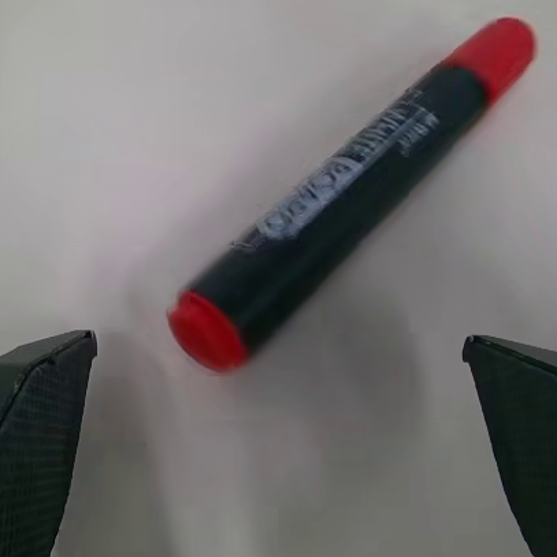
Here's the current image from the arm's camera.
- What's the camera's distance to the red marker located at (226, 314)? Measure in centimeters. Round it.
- The red marker located at (226, 314) sits about 10 centimeters away.
